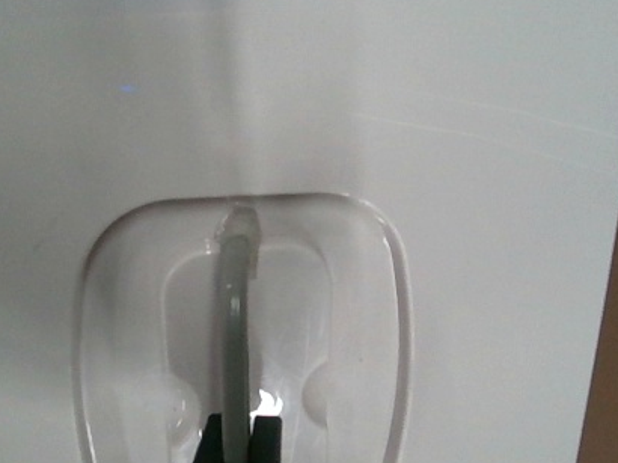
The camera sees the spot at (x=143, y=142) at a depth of 14.8 cm.
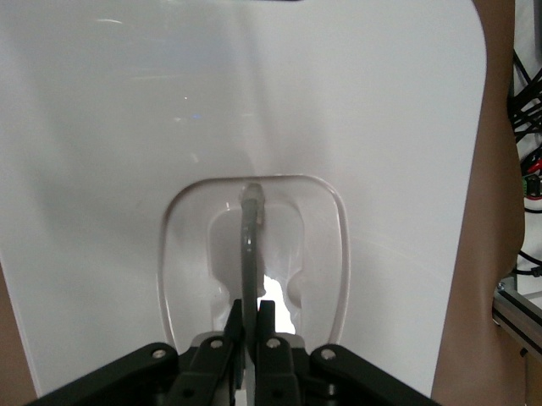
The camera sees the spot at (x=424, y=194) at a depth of 16.5 cm.
